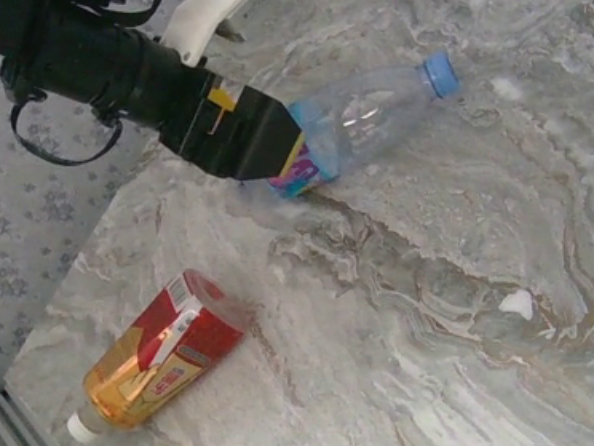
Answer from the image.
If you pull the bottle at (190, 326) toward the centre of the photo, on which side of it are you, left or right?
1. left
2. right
2.

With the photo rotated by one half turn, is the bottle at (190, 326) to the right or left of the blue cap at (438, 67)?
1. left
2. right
2.

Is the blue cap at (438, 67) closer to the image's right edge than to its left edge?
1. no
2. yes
2.

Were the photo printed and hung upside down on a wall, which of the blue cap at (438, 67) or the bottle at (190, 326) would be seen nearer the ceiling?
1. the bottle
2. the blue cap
1.

